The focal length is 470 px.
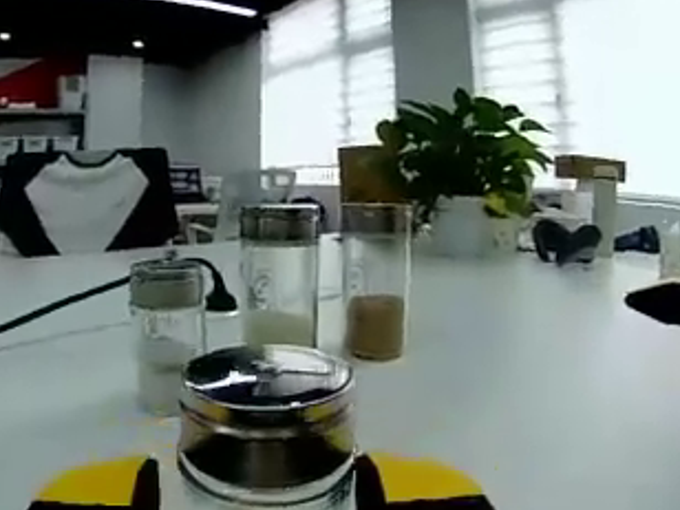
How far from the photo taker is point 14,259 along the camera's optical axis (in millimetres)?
818

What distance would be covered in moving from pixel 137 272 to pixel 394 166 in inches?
33.14

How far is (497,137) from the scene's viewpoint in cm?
92.8

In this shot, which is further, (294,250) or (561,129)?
(561,129)

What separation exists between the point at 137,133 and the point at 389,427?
5316 millimetres

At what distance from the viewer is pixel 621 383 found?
1.014 ft

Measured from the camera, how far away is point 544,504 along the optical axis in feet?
0.583

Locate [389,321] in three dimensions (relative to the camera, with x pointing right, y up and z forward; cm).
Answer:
(4.0, -5.2, 36.6)

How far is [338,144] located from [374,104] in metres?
0.473

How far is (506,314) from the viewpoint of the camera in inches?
20.59

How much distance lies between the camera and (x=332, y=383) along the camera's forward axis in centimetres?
10.8

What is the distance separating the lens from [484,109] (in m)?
0.956

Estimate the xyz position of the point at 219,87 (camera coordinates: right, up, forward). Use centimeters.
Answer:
(-131.8, 191.4, 488.5)

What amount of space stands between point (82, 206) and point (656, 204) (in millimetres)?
2407

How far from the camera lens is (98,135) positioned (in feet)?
14.738

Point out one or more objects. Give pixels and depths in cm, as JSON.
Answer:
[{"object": "seasoning bottle", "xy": [263, 497], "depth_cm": 9.3}]

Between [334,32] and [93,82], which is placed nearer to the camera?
[334,32]

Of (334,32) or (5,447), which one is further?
(334,32)
